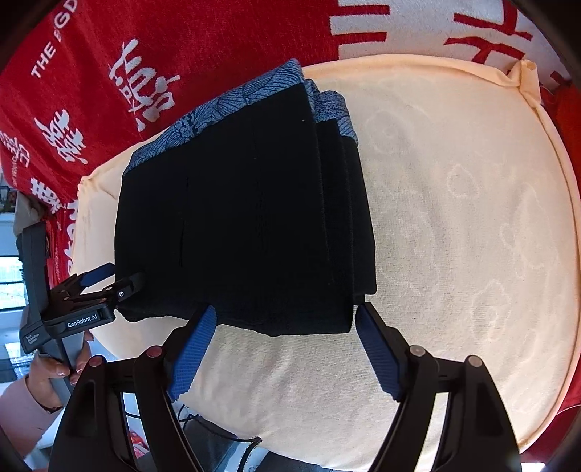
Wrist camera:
depth check: point 376,156 vs point 279,200, which is farther

point 376,156

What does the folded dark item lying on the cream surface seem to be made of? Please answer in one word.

Fabric

Who is nearer to the camera, point 295,154 or point 198,128?

point 295,154

Work out how far point 322,381 is from the camera's viewpoint. Give it in centimeters. Number only.

16.0

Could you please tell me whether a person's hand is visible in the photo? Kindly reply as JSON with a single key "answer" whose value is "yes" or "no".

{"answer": "yes"}

Compare point 175,153 with the cream cushion at 454,218: which one is closer to the camera?

cream cushion at 454,218

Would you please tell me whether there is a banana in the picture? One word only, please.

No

